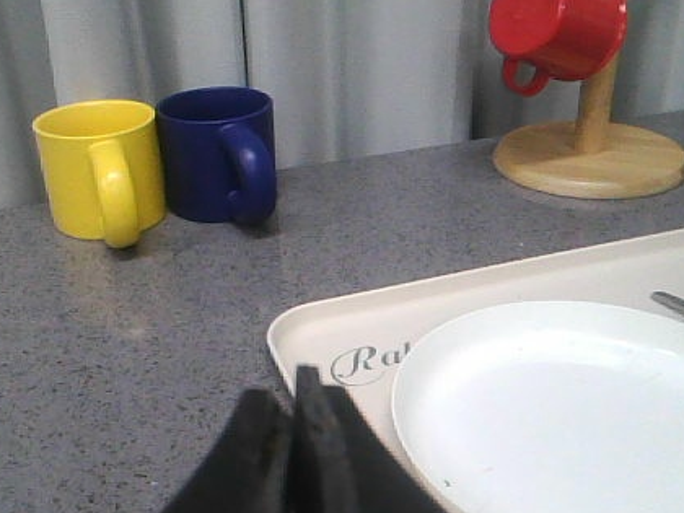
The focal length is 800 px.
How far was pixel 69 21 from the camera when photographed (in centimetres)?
58.6

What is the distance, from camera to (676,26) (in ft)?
2.467

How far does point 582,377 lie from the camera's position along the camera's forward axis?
42.1 cm

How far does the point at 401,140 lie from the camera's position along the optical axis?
2.355ft

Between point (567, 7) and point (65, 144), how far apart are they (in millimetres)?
350

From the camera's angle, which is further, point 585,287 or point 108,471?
point 585,287

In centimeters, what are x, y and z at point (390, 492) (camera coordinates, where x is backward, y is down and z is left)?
(-8.3, 2.4, -0.5)

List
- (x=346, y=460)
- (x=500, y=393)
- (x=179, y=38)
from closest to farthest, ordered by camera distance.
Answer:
(x=346, y=460)
(x=500, y=393)
(x=179, y=38)

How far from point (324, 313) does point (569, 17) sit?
26.1cm

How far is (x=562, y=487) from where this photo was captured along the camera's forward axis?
13.86 inches

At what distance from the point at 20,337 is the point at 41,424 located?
0.291 ft

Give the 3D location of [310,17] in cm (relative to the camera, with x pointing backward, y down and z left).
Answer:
(-65.3, -19.5, 2.6)

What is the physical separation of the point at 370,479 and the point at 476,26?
656 millimetres

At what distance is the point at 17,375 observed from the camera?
43.4 centimetres

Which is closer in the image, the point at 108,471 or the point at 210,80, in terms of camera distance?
the point at 108,471

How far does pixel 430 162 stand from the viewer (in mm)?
696

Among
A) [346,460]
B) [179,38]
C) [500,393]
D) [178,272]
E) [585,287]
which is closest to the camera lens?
[346,460]

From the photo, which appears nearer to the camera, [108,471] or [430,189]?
[108,471]

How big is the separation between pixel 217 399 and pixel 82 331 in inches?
4.42

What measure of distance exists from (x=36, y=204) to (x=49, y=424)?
0.958 ft

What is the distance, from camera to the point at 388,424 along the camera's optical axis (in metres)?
0.393

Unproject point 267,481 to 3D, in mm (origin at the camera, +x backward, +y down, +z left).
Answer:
(-87, 24, 8)

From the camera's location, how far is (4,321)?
483 mm
